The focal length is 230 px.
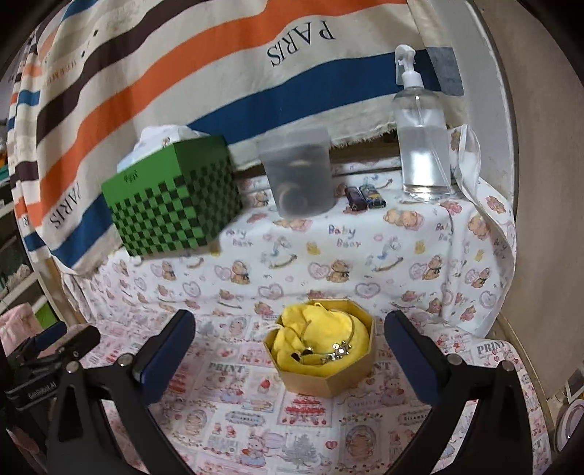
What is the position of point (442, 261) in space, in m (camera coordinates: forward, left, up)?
(0.246, -0.200, -0.020)

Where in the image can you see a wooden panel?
(540,182)

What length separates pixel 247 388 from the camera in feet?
0.71

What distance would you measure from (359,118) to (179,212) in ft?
0.85

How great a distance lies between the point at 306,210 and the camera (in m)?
0.27

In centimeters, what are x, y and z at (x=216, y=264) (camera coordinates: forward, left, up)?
(30.0, 10.3, -2.5)

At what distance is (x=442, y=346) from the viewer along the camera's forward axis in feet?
0.69

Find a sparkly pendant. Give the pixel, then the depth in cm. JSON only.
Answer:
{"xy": [337, 351], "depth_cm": 22.3}

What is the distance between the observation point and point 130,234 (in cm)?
28.0

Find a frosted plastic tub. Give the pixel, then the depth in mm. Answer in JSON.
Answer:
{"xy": [298, 175], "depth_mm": 251}

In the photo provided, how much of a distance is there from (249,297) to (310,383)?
0.539ft

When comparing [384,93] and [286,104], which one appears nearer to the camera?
[384,93]

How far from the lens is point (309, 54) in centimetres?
20.9

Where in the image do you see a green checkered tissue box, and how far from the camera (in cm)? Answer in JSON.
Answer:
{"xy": [172, 197], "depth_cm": 23.7}

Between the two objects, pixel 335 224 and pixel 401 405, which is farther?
pixel 335 224

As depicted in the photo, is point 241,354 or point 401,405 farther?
point 241,354

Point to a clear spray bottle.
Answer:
[419,142]

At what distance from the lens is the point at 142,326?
0.35m

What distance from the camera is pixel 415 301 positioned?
0.27m

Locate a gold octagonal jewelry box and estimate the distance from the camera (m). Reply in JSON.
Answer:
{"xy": [325, 372], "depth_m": 0.189}

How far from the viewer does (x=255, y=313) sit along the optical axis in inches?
13.35

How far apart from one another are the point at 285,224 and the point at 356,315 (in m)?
0.14

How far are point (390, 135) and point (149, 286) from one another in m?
0.51
